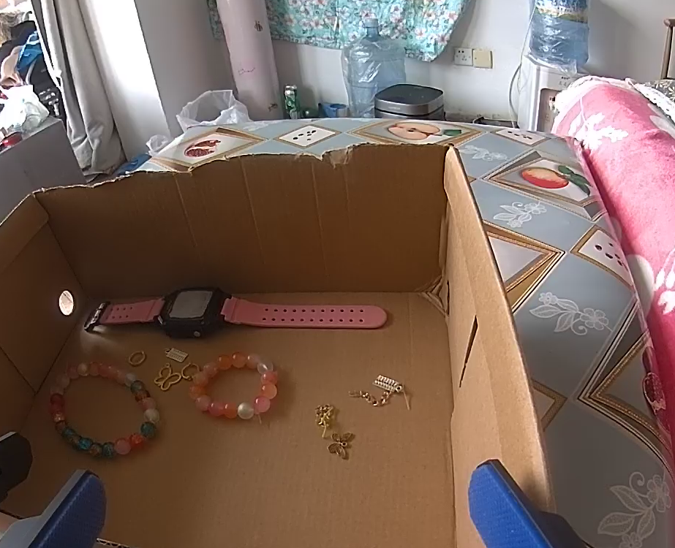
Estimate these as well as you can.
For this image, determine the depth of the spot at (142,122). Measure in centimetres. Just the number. 177.9
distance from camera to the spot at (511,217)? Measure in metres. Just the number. 0.412
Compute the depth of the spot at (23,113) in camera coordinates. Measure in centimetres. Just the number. 127.3
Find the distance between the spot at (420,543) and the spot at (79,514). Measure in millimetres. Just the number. 168
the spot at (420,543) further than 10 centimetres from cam Yes
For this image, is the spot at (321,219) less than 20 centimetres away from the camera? No
